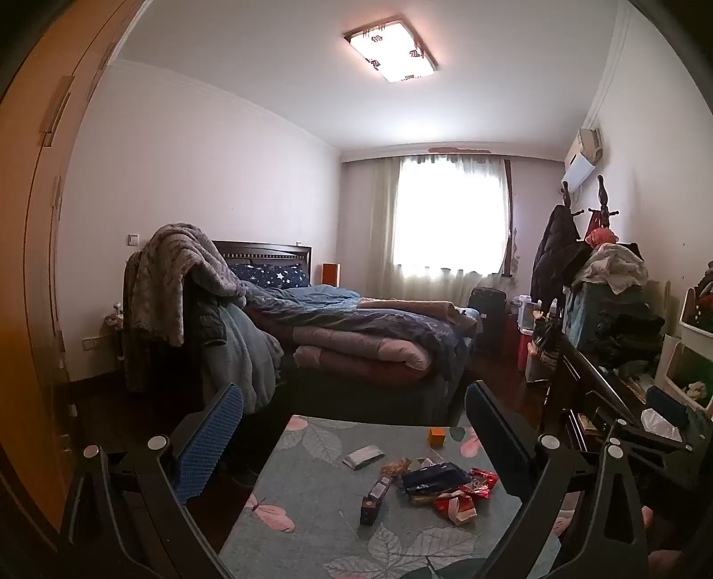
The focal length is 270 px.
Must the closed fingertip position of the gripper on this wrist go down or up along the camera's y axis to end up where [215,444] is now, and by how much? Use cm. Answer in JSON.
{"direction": "down", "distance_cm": 1.8}

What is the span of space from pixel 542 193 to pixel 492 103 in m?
1.384

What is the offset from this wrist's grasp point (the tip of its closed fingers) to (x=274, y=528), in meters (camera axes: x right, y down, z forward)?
(-0.129, 0.336, 0.197)

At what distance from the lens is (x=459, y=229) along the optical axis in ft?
10.258

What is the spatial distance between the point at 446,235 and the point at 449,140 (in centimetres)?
127.8

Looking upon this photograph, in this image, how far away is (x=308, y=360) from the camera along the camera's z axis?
107.1cm

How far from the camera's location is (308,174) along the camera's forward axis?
3.225m

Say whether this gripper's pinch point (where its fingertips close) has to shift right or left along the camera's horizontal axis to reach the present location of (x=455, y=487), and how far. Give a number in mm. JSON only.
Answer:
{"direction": "right", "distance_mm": 189}

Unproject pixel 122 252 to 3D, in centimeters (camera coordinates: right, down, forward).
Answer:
(-173.7, -40.7, 149.0)

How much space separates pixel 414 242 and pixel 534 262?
6.275ft

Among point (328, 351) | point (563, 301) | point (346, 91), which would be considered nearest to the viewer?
point (328, 351)

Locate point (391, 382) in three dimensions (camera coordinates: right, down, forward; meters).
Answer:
(0.134, 0.262, 0.908)

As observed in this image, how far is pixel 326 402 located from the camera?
104.1 cm

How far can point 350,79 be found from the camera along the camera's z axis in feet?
5.993

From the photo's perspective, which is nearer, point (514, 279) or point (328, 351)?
point (328, 351)

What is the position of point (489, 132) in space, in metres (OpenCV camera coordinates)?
(1.588, -2.008, 2.402)

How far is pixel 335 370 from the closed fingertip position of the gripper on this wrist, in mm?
911

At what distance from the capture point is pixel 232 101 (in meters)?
1.999

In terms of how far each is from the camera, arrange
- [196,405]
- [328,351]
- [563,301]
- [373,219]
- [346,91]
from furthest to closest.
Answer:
[373,219], [346,91], [563,301], [328,351], [196,405]

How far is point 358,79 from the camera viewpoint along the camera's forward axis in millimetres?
1812

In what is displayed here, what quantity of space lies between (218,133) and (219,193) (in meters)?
0.624

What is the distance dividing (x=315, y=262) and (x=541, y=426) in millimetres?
3138

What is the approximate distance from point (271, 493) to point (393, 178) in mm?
3758

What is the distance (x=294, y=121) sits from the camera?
2.730 m

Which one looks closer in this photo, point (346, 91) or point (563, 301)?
point (563, 301)

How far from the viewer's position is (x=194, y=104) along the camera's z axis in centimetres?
166.4

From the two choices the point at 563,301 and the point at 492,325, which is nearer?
the point at 563,301
